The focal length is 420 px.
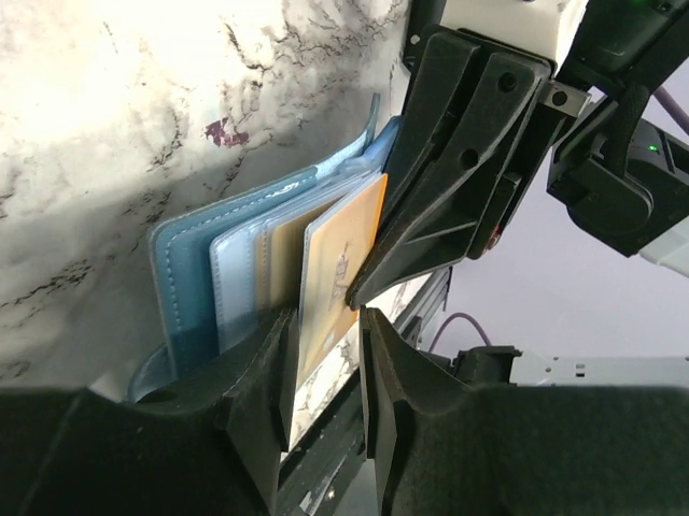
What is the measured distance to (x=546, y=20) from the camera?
6.71 inches

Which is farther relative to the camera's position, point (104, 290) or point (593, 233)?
point (593, 233)

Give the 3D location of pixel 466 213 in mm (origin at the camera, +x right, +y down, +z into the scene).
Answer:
(60, -25, 215)

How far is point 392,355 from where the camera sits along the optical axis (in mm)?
96

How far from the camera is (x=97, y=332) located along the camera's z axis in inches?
5.03

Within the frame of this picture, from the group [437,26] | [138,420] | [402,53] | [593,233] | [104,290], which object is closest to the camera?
[138,420]

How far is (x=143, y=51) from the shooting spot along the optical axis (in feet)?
0.400

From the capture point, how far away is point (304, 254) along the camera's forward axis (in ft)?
0.432

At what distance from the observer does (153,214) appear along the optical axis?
0.138 meters

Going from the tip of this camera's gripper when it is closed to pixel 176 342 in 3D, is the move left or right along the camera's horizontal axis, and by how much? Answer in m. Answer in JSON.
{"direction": "left", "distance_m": 0.040}

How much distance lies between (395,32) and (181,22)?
8.32 inches

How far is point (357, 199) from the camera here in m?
0.149

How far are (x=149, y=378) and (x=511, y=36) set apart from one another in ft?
0.654

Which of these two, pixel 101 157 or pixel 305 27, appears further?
pixel 305 27

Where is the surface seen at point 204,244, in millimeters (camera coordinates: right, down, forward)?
(-37, -5, 109)

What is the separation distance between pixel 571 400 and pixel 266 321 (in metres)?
0.100

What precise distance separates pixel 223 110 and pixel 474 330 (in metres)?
0.718

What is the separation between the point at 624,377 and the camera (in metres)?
0.385

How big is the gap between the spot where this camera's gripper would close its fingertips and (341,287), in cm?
2.6

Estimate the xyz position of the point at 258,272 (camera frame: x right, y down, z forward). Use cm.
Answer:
(-2.6, 0.3, 12.4)

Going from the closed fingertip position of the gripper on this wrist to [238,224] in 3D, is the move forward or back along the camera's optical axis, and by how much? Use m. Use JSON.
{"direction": "back", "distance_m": 0.032}

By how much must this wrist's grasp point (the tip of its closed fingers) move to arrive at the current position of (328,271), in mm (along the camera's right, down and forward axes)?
(0, -16, 4)

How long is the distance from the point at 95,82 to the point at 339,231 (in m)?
0.082

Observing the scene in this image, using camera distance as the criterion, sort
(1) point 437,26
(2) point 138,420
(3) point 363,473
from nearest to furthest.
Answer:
(2) point 138,420 → (1) point 437,26 → (3) point 363,473

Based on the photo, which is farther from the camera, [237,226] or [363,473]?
[363,473]

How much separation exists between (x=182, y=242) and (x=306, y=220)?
0.043 meters

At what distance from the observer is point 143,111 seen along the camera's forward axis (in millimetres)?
126
